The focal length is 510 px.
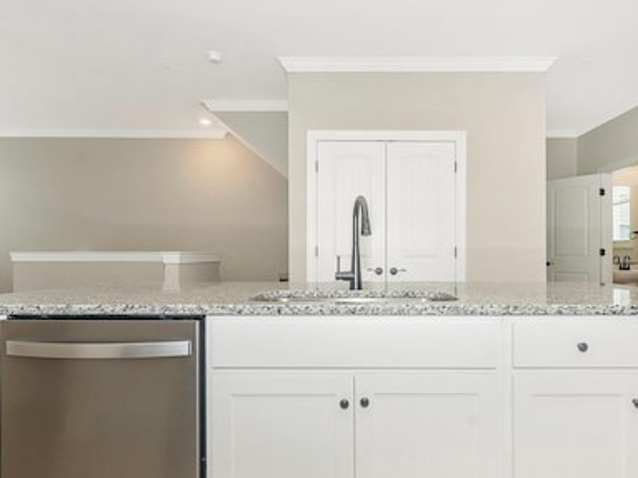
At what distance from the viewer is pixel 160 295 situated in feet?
5.87

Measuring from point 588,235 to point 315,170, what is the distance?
3.22 m

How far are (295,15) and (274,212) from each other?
147 inches

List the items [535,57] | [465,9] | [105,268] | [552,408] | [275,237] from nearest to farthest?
[552,408] → [465,9] → [535,57] → [105,268] → [275,237]

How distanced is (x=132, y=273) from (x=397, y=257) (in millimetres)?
2920

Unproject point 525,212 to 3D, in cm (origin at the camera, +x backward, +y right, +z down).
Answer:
(-399, 168, -22)

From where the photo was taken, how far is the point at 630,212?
7256mm

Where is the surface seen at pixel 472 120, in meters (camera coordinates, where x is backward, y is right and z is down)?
(-4.02, 1.24, -0.95)

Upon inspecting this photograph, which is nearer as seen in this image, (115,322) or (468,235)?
(115,322)

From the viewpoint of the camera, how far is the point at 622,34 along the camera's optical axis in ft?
11.2

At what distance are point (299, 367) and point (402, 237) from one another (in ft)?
8.83

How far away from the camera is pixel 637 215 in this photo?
23.7 ft

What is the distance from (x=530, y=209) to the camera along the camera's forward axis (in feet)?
13.1

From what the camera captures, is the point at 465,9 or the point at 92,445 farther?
the point at 465,9

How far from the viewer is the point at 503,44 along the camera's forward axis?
362 cm

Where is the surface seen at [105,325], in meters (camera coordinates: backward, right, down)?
(-1.51, -0.60, 0.25)

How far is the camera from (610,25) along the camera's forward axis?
10.8ft

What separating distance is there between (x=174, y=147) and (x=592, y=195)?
5161 mm

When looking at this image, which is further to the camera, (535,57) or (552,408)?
(535,57)

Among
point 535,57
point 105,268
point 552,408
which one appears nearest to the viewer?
point 552,408

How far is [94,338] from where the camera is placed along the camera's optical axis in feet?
4.96

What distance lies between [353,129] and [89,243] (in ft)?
14.7

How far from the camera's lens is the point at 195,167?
6917mm
